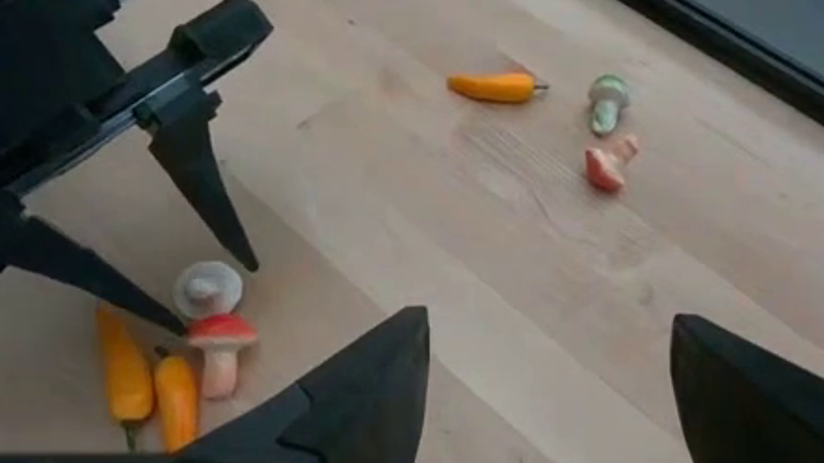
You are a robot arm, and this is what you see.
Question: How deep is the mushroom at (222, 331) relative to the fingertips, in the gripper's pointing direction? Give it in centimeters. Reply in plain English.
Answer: About 12.9 centimeters, forward only.

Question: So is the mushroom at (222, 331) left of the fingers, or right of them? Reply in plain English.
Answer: Left, I think.

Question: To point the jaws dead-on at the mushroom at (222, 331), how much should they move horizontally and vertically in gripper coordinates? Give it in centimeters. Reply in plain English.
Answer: It's 13.0 centimeters to the left and 7.5 centimeters down in the gripper's frame.

